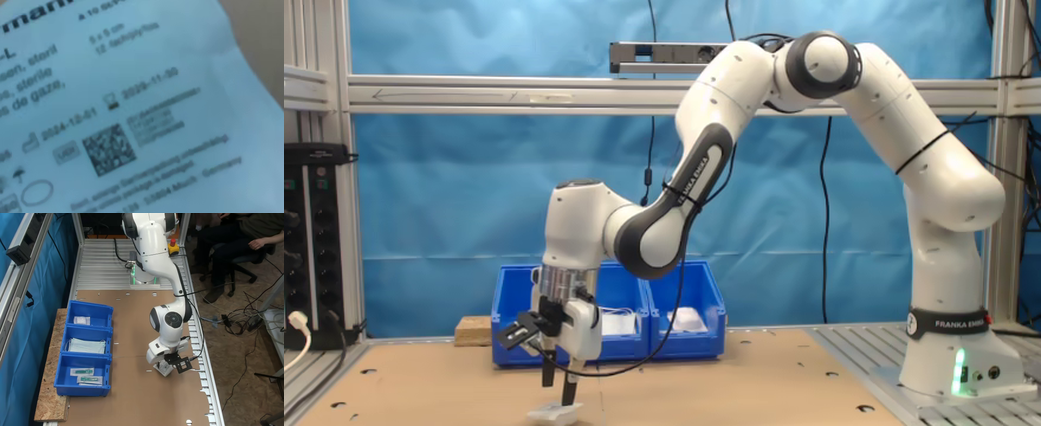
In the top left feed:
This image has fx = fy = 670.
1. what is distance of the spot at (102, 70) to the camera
Roughly 13.1 centimeters
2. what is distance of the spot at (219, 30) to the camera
Roughly 13.4 centimeters
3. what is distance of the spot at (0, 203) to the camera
Roughly 12.3 centimeters
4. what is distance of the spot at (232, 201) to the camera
Roughly 12.2 centimeters
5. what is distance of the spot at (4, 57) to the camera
Roughly 13.6 centimeters
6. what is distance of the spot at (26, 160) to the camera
Roughly 12.5 centimeters
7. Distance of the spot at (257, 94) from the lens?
Roughly 13.0 centimeters
